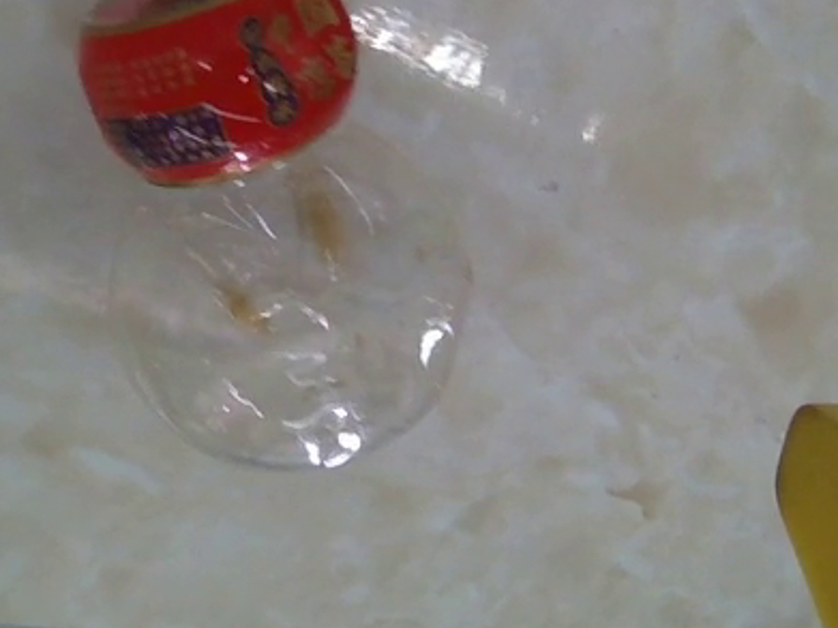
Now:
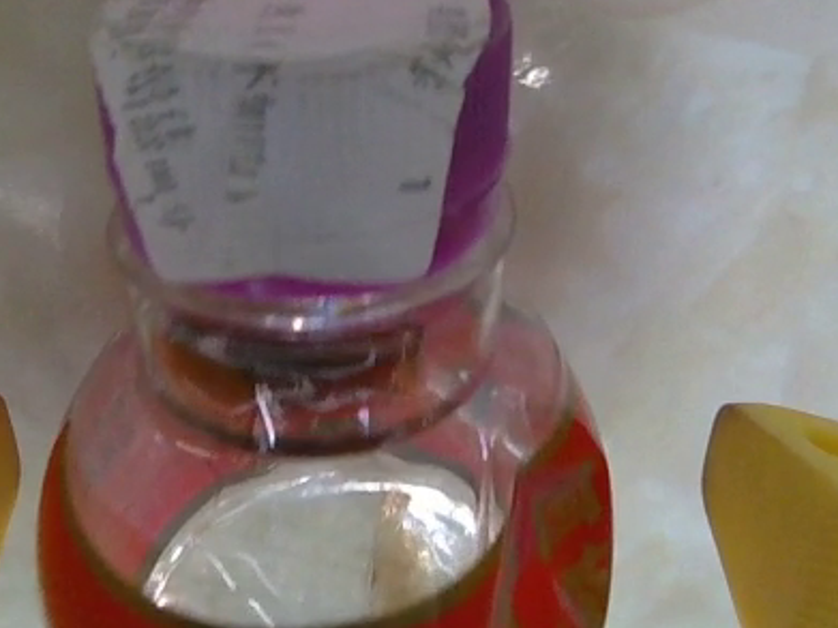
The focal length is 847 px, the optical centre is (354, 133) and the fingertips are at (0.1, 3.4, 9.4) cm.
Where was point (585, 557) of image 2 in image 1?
[336, 41]
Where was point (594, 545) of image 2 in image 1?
[340, 36]
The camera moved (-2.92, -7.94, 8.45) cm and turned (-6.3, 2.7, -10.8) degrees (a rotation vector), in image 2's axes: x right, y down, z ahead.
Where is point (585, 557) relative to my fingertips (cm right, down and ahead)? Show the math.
In image 1: (336, 41)
Lens distortion: small
With the camera's turn undone = (336, 41) rotated by (6.3, -2.7, 10.8) degrees = (322, -60)
Parallax in y = -60 - 557 = -617 px
Pixels from centre = -60 - 133 = -193 px
Depth = (focal length * move down - pixels from centre * move ahead) / parallax = (847 * (-7.94) - (-193) * 8.45) / (-617) = (-6725.18 - (-1630.85)) / (-617) = -5094.33 / (-617) = 8.3 cm
Right of the camera = (x - centre x) * depth / focal length = (585 - 354) * 8.3 / 847 = 2.3 cm
Down from the camera = (y - centre y) * depth / focal length = (557 - 133) * 8.3 / 847 = 4.2 cm
From the fingertips = (right, down, depth) - fingertips = (2.3, 4.2, 8.3) - (0.1, 3.4, 9.4) = (2.2, 0.8, -1.1) cm
Would closing now pinch that exact spot? maybe
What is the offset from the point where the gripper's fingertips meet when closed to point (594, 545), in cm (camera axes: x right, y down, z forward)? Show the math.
In image 1: (340, 36)
Lens distortion: small
With the camera's turn undone = (340, 36) rotated by (6.3, -2.7, 10.8) degrees = (327, -64)
Parallax in y = -64 - 545 = -609 px
Pixels from centre = -64 - 133 = -197 px
Depth = (focal length * move down - pixels from centre * move ahead) / parallax = (847 * (-7.94) - (-197) * 8.45) / (-609) = (-6725.18 - (-1664.65)) / (-609) = -5060.53 / (-609) = 8.3 cm
Right of the camera = (x - centre x) * depth / focal length = (594 - 354) * 8.3 / 847 = 2.4 cm
Down from the camera = (y - centre y) * depth / focal length = (545 - 133) * 8.3 / 847 = 4.0 cm
From the fingertips = (right, down, depth) - fingertips = (2.4, 4.0, 8.3) - (0.1, 3.4, 9.4) = (2.3, 0.6, -1.1) cm
Would closing now pinch that exact spot? maybe
